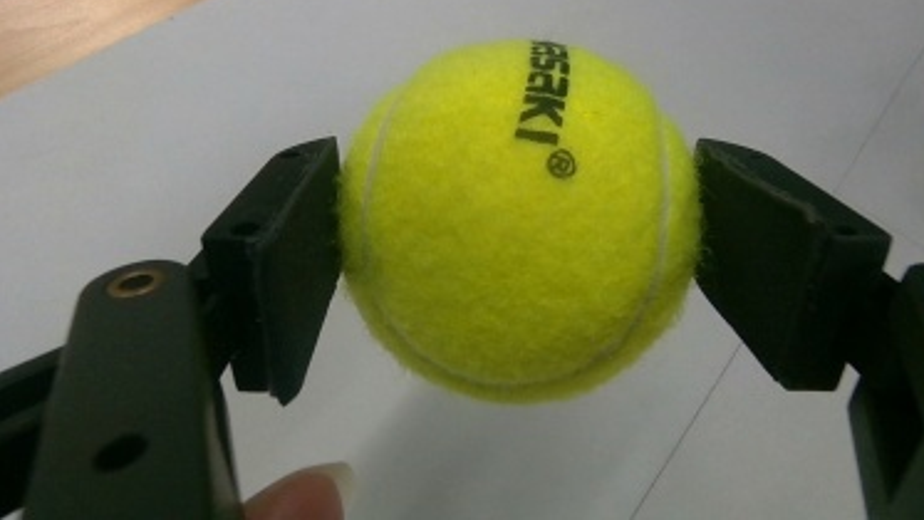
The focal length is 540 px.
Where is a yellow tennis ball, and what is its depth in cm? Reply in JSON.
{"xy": [518, 204], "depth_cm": 8.7}
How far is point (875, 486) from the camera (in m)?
0.069
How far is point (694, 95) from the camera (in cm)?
27.6
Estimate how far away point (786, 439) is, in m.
0.190
